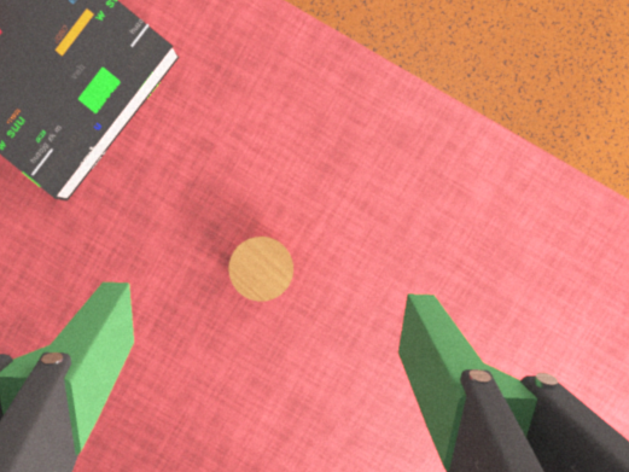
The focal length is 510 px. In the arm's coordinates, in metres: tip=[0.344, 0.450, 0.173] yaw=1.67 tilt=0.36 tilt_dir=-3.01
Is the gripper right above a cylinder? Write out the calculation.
Cylinder: pixel (261, 268)
Spot straight below the gripper: (271, 269)
Gap right in the image ~ -0.009 m
Gap up in the image ~ 0.000 m
Image right, in the arm's axes = (cos(yaw), sin(yaw)) = (cos(1.67), sin(1.67)) = (-0.099, 0.995)
Image up, in the arm's axes = (-sin(yaw), cos(yaw)) = (-0.995, -0.099)
Move = gap right * image right + gap up * image up = -0.009 * (-0.099, 0.995) + 0.000 * (-0.995, -0.099) = (0.001, -0.009) m
Target = tip + move = (0.344, 0.450) + (0.001, -0.009) = (0.345, 0.441) m
Distance to move = sqrt(0.001**2 + (-0.009)**2) = 0.009 m
Lined up (within 0.02 m)? 0.009 < 0.02, so yes
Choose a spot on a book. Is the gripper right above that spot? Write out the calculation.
Book: pixel (31, 70)
Spot straight below the gripper: (271, 269)
Gap right in the image ~ -0.208 m
Gap up in the image ~ 0.157 m
Image right, in the arm's axes = (cos(yaw), sin(yaw)) = (cos(1.67), sin(1.67)) = (-0.099, 0.995)
Image up, in the arm's axes = (-sin(yaw), cos(yaw)) = (-0.995, -0.099)
Move = gap right * image right + gap up * image up = -0.208 * (-0.099, 0.995) + 0.157 * (-0.995, -0.099) = (-0.136, -0.223) m
Target = tip + move = (0.344, 0.450) + (-0.136, -0.223) = (0.208, 0.227) m
Distance to move = sqrt((-0.136)**2 + (-0.223)**2) = 0.261 m
Lined up (within 0.02 m)? 0.261 >= 0.02, so no
